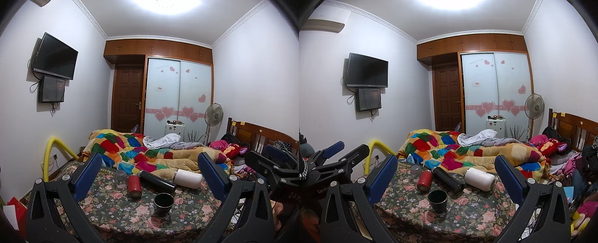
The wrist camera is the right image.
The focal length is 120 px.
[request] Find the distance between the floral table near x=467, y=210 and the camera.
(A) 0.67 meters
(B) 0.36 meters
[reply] (B) 0.36 meters
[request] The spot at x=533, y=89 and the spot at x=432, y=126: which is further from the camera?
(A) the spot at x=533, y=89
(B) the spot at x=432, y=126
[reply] (B) the spot at x=432, y=126
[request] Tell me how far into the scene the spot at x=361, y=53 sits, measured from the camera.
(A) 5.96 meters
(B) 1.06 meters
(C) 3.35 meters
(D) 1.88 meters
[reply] (B) 1.06 meters
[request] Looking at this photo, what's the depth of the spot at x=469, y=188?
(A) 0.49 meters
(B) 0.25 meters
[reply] (A) 0.49 meters
